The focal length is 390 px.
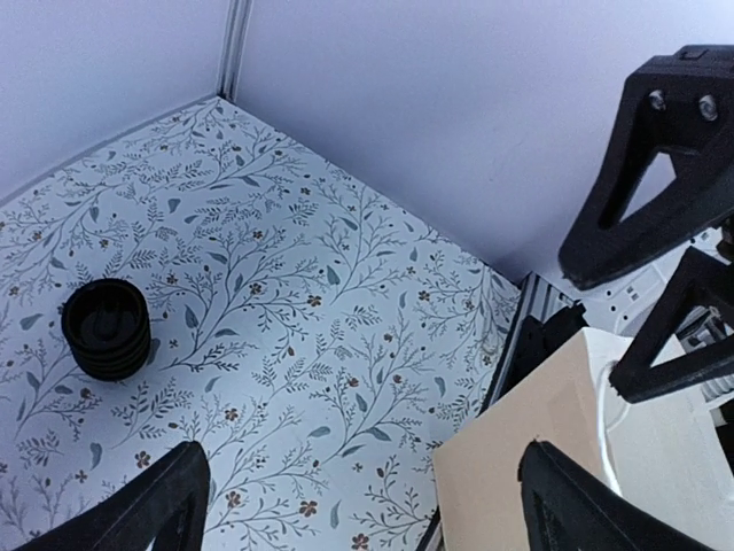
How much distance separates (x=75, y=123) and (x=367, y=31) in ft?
1.645

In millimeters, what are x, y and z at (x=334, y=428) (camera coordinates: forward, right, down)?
(396, -31, 170)

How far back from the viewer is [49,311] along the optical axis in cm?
35.1

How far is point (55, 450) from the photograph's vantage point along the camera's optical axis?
27.2 centimetres

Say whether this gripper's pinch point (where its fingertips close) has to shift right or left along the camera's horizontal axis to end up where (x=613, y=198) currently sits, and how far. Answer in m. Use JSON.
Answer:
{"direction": "right", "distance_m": 0.071}

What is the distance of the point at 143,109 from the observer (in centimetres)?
59.8

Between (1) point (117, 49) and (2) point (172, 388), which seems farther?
(1) point (117, 49)

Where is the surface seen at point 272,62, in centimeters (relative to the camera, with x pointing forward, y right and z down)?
(67.8, -17.8, -40.5)

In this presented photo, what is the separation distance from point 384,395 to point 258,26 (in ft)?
2.265

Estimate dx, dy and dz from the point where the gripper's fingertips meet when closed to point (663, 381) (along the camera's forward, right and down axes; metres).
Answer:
(0.012, 0.105, -0.013)

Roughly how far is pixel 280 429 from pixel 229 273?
20.4cm

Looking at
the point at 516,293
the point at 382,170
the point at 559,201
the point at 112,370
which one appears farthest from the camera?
the point at 382,170

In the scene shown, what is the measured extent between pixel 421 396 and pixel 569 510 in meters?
0.400

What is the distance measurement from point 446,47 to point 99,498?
718 mm

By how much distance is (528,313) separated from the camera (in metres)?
0.605

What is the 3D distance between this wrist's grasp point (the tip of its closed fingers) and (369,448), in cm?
33.1

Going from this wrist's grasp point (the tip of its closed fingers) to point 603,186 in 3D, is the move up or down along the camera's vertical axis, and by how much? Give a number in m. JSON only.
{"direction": "up", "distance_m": 0.076}

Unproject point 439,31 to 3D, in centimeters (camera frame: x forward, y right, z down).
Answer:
(51.3, 11.6, -36.3)

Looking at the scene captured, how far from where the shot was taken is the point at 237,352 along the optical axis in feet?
1.353

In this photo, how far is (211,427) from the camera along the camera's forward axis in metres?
0.352

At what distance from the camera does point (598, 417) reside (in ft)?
0.678

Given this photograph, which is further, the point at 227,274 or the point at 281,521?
the point at 227,274

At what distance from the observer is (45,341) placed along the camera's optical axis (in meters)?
0.330

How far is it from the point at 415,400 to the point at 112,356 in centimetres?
33.4

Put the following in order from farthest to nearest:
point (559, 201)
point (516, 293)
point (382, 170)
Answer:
1. point (382, 170)
2. point (516, 293)
3. point (559, 201)

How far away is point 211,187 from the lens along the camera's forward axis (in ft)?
1.811

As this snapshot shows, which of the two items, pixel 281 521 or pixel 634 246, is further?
pixel 281 521
